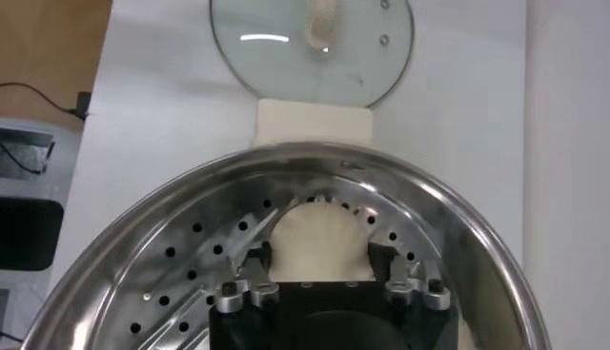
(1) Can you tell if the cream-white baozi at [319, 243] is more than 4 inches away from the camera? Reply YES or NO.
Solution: YES
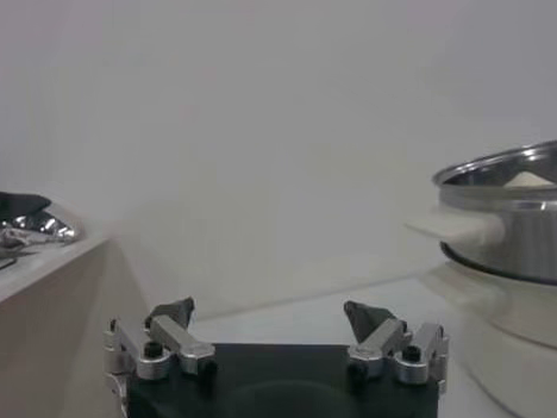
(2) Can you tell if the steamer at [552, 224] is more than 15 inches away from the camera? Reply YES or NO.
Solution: NO
